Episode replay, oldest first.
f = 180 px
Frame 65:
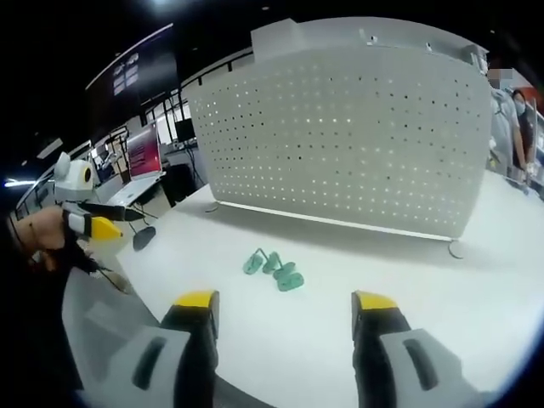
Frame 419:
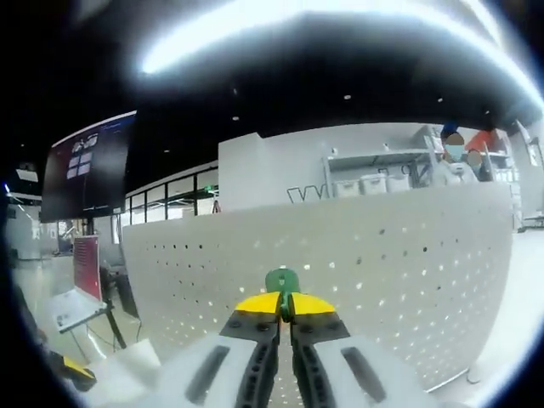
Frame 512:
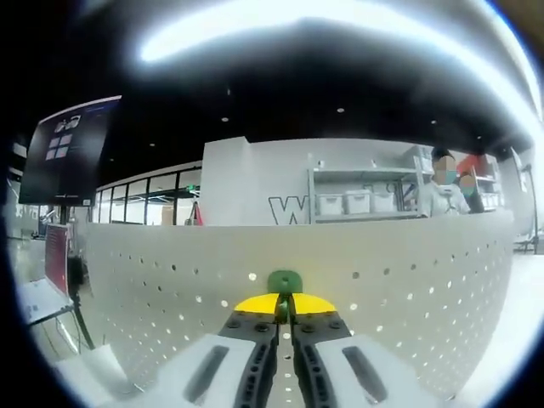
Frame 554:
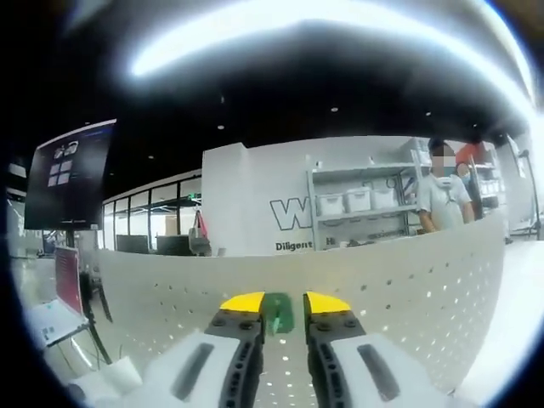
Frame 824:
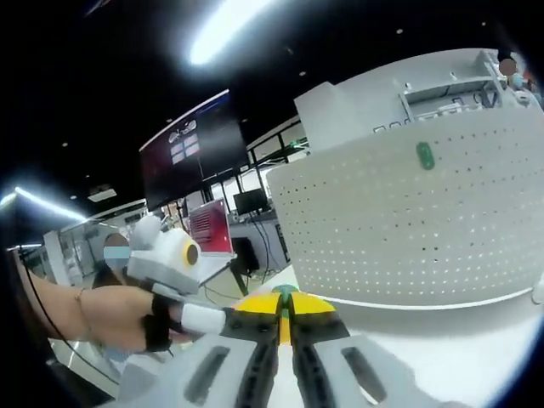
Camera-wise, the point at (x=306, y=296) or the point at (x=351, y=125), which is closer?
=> the point at (x=306, y=296)
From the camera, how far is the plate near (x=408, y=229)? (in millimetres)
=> about 263 millimeters
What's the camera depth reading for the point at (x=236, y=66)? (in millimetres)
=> about 1703 millimeters
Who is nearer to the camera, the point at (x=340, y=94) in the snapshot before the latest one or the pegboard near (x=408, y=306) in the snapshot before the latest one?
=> the pegboard near (x=408, y=306) in the snapshot before the latest one
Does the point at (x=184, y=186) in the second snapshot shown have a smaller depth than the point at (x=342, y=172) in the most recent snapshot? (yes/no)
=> no
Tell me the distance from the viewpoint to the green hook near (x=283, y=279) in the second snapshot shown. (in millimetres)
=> about 123 millimeters
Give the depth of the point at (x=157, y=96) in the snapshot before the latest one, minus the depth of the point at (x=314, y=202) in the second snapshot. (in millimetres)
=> 1271 millimeters
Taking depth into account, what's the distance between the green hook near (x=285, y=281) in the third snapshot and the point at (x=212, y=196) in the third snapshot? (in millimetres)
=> about 2766 millimeters
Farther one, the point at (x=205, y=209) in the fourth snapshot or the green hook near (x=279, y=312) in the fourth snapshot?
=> the point at (x=205, y=209) in the fourth snapshot
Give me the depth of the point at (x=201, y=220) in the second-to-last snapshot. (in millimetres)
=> about 2545 millimeters
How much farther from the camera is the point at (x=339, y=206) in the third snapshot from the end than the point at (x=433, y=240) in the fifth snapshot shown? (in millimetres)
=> 1738 millimeters
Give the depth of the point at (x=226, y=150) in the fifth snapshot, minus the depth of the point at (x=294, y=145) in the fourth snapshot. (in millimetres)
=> -2174 millimeters
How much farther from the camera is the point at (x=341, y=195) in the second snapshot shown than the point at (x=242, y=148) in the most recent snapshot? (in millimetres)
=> 1366 millimeters
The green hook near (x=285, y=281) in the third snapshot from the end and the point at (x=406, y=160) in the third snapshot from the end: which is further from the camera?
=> the point at (x=406, y=160) in the third snapshot from the end
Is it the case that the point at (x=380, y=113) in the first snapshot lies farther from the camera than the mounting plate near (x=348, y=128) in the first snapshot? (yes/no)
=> no
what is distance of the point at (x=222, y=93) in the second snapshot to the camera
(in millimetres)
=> about 1834 millimeters
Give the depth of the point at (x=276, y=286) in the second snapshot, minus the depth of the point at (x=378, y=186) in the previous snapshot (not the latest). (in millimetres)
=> -2382 millimeters
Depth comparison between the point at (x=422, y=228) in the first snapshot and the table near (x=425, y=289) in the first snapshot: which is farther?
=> the point at (x=422, y=228) in the first snapshot
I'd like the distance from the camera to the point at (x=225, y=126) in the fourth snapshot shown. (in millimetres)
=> about 2355 millimeters
